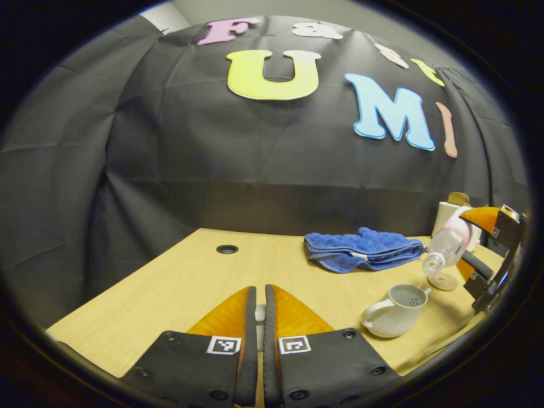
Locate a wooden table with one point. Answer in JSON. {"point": [191, 283]}
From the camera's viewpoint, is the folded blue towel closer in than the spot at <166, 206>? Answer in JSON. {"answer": true}
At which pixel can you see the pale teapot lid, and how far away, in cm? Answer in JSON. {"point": null, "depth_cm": null}
